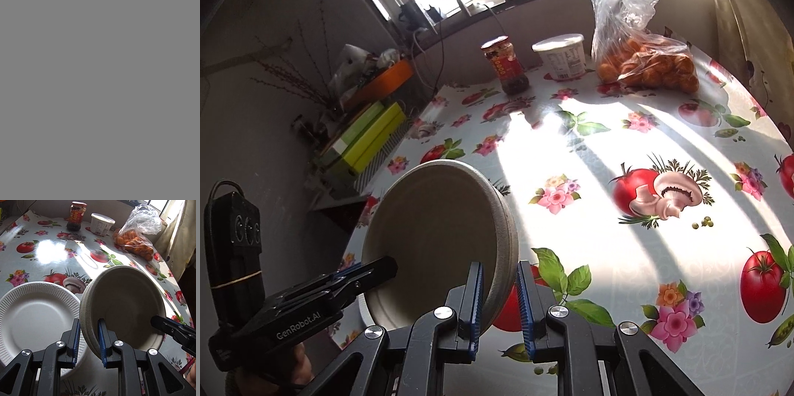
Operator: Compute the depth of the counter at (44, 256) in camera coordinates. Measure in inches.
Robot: 11 inches from the camera.
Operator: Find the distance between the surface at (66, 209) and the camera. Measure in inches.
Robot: Roughly 19 inches.
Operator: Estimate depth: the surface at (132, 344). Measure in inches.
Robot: I'd estimate 6 inches.
